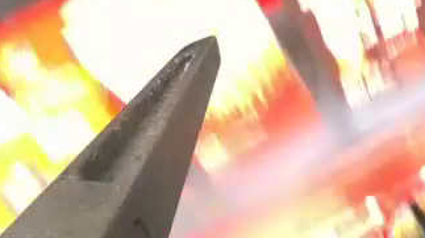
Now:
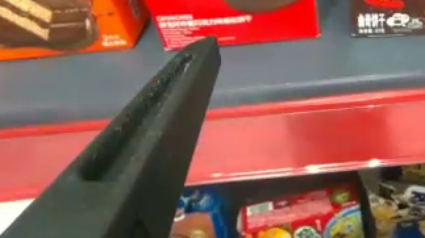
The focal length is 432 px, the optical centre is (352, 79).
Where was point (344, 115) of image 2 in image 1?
[367, 179]
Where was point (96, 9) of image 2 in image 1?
hidden
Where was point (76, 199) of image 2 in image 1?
on the gripper
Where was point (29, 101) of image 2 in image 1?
out of view
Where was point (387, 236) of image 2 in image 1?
out of view
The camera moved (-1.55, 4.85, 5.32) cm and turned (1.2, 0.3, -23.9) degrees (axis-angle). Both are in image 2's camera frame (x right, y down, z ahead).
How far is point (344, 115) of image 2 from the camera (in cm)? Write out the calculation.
Match in image 1: (367, 179)
Lens distortion: small
Without the rotation = (367, 179) rotated by (-1.2, -0.3, 23.9) degrees = (321, 185)
Parallax in y = 185 - 115 = 70 px
Pixels from centre = 185 - 79 = 106 px
Depth = (focal length · move down - pixels from centre · move ahead) / parallax = (432 · 4.85 - 106 · 5.32) / 70 = (2095.2 - 563.92) / 70 = 1531.28 / 70 = 21.9 cm
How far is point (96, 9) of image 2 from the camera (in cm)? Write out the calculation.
Match in image 1: hidden, so can't triangulate
Estimated depth ≈ 24.0 cm
